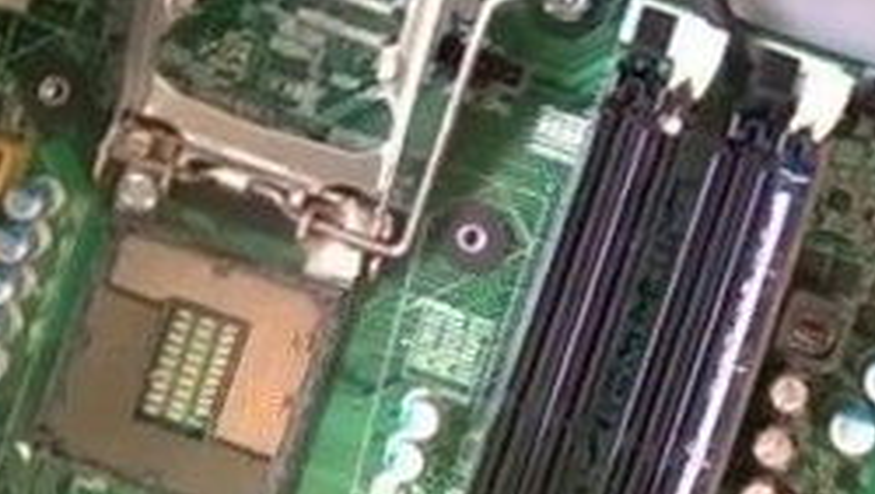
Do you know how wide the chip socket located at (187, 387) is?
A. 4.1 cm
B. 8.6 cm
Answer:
A
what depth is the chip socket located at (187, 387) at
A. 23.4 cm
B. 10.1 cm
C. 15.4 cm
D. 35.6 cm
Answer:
A
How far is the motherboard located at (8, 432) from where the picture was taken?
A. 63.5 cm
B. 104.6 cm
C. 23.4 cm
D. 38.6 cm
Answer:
C
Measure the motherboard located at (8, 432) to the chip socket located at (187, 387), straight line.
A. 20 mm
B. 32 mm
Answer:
B
